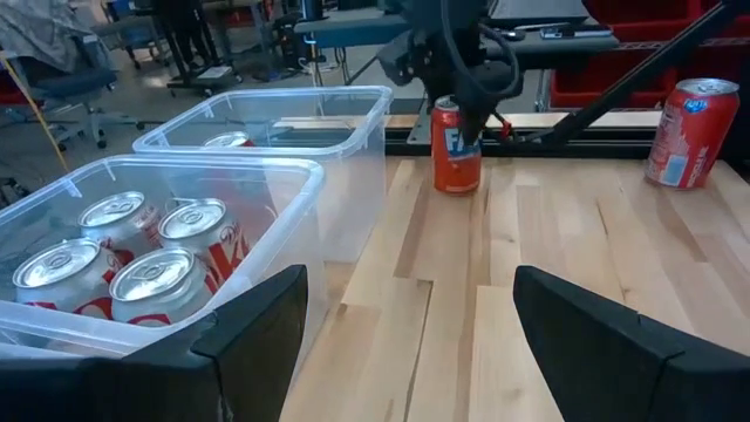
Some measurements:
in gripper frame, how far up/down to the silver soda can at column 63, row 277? Down: 7.6 centimeters
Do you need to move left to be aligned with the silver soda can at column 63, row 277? Yes
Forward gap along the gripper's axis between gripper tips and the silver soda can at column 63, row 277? About 13.7 centimeters
